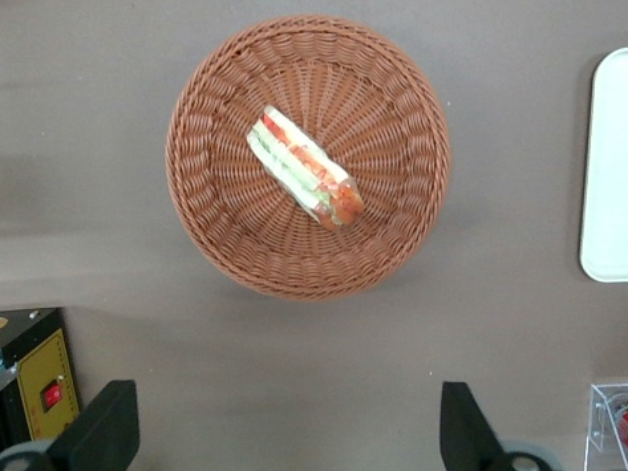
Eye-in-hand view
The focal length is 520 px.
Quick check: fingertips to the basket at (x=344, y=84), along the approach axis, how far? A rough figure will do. Roughly 43 cm.
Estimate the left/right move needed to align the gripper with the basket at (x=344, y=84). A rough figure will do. Right 3 cm.
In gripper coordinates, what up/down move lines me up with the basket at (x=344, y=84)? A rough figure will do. Up 14 cm.
